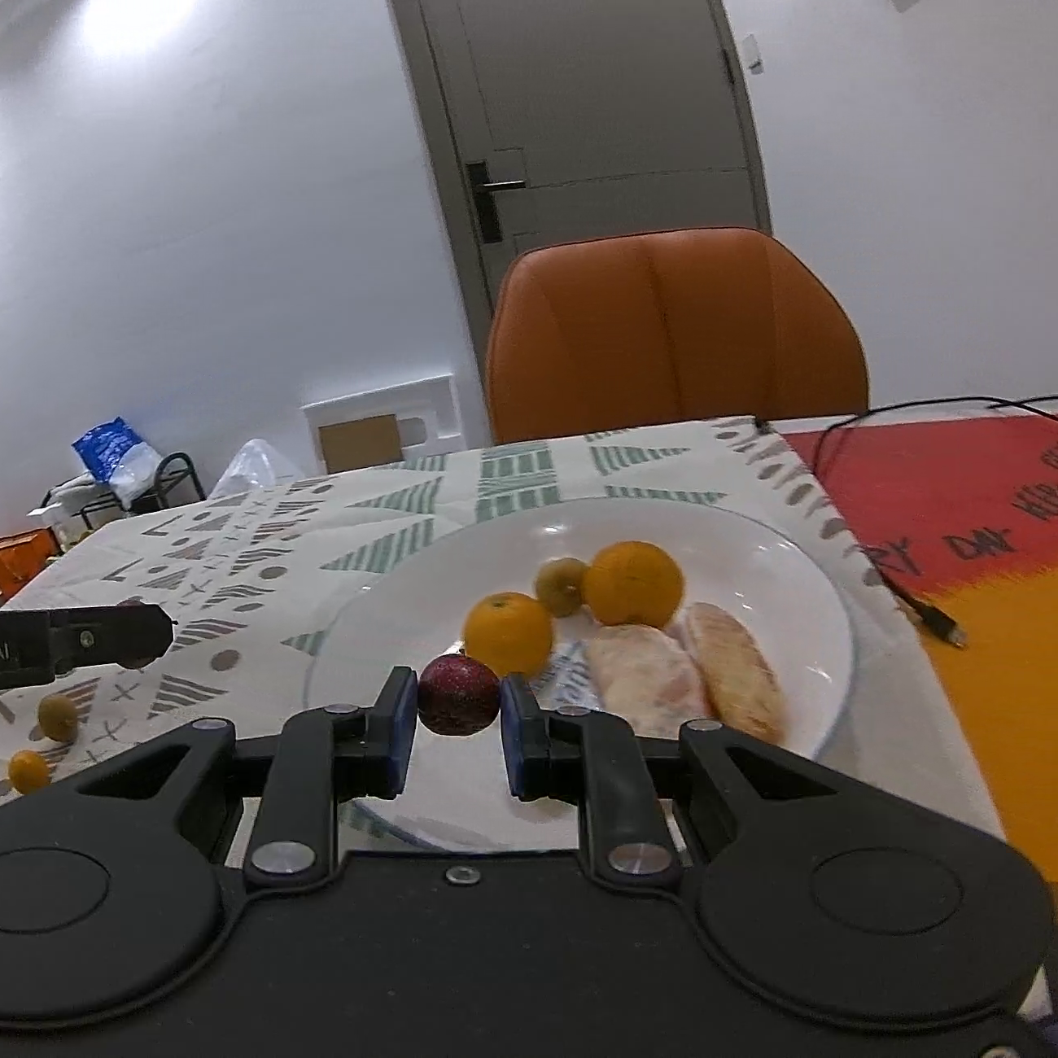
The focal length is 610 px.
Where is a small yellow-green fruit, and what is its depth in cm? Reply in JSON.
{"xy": [561, 584], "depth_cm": 27.1}
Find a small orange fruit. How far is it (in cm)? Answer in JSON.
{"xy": [29, 770], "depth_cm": 23.5}
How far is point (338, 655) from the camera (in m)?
0.245
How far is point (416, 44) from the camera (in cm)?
124.6
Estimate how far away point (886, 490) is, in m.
0.331
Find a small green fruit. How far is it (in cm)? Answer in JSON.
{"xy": [58, 717], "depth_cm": 26.8}
